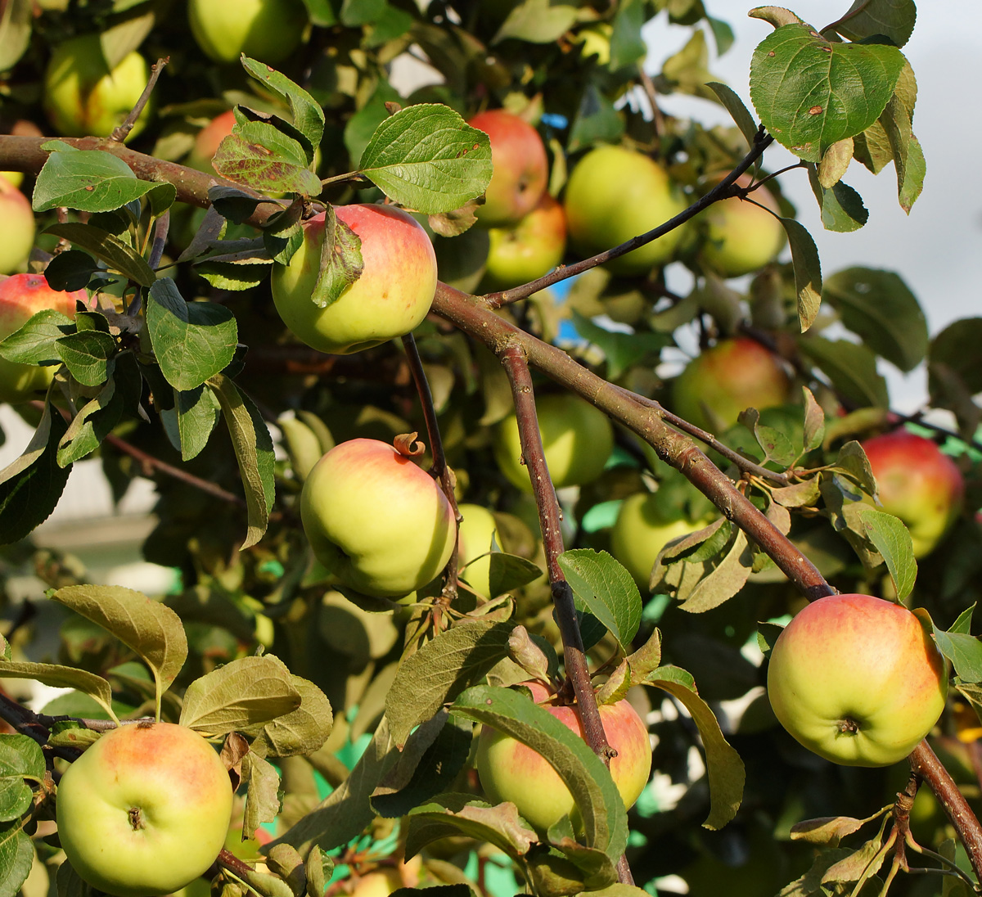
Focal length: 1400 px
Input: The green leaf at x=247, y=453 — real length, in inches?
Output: About 2.7 in.
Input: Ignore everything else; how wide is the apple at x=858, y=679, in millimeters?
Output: It's about 71 mm across.
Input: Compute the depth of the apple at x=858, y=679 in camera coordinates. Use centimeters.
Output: Around 55.4 cm.
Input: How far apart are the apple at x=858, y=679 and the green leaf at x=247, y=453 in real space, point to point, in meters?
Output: That's roughly 0.265 m.
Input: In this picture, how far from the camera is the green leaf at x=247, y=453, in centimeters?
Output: About 58.7 cm from the camera.
